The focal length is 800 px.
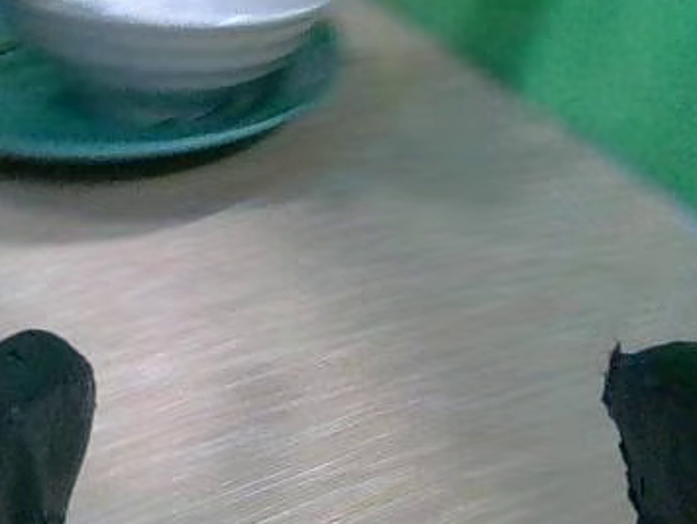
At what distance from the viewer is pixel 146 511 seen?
0.204 meters

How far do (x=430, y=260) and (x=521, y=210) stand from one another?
63mm

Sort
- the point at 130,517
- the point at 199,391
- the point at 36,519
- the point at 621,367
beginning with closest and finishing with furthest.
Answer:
1. the point at 36,519
2. the point at 621,367
3. the point at 130,517
4. the point at 199,391

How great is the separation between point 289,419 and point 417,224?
12.0cm

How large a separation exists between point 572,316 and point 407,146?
4.80 inches

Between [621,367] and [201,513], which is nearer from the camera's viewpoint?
[621,367]

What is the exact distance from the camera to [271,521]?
20.9 cm

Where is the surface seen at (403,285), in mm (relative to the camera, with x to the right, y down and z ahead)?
(20, 9, 297)

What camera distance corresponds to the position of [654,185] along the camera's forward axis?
391 mm

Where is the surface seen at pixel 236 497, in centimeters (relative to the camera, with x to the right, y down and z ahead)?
(-3.1, 6.5, 21.3)

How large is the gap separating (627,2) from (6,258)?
0.295 m

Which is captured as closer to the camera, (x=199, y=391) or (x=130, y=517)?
(x=130, y=517)

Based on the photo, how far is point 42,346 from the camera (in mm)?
90

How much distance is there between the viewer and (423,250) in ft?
1.040

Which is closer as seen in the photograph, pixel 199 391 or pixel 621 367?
pixel 621 367

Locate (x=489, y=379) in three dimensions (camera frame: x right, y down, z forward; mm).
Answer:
(47, 40, 266)

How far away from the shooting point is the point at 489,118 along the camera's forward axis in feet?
1.370

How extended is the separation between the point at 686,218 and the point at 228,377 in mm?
235

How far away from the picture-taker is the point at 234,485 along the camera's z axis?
0.216 m

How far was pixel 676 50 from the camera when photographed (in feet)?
1.206

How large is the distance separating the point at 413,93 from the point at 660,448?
356mm

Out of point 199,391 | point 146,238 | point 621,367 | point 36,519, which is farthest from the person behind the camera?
point 146,238

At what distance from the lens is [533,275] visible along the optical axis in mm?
317
